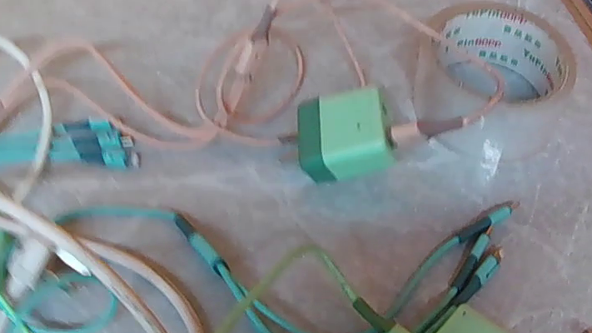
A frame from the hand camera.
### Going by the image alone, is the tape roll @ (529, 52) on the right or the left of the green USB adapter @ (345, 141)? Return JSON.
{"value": "right"}

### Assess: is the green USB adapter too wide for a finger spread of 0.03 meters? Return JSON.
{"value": true}

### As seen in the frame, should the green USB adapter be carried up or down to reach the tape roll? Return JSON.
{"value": "up"}

